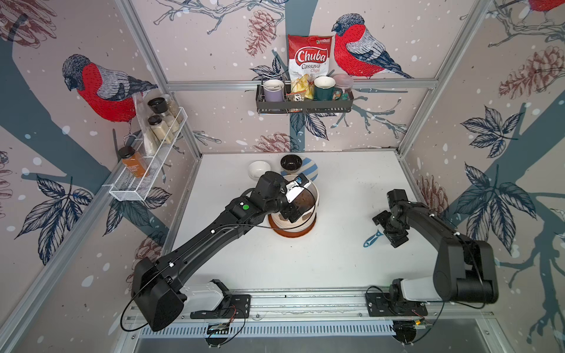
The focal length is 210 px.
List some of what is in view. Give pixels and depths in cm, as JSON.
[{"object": "aluminium base rail", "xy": [305, 304], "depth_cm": 75.8}, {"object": "small black bowl", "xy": [291, 162], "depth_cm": 113.7}, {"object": "green mug", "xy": [323, 89], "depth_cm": 81.1}, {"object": "lilac mug", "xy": [274, 88], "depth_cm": 80.0}, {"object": "pink lidded glass jar", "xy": [346, 86], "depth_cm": 85.0}]
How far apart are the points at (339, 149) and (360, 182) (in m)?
0.267
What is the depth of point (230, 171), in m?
1.151
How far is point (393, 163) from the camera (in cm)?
120.1
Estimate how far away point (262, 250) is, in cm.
87.6
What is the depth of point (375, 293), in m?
0.765
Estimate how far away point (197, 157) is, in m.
1.263
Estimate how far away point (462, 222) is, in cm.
85.2
